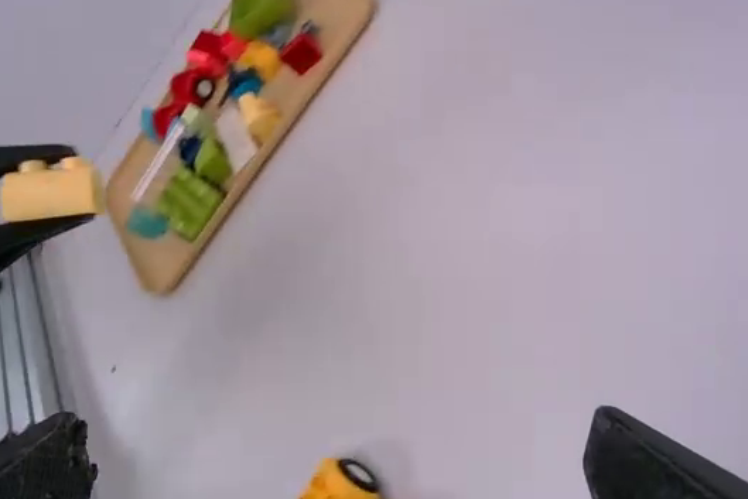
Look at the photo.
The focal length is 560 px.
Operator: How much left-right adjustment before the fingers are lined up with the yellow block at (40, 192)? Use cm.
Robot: left by 11.1 cm
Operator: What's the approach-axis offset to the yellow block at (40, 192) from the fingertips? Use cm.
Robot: about 12.3 cm
